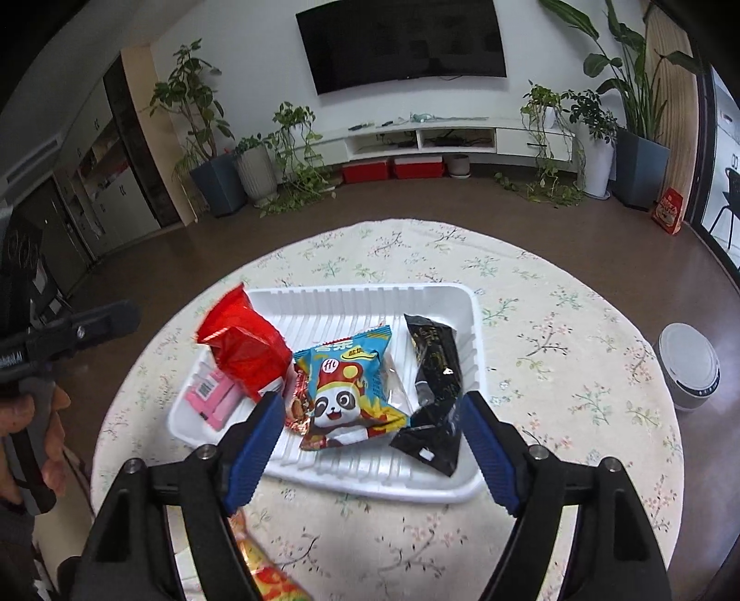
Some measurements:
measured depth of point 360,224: 17.1 inches.
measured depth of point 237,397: 9.4 inches.
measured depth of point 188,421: 8.3 inches.
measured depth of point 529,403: 7.6 inches.
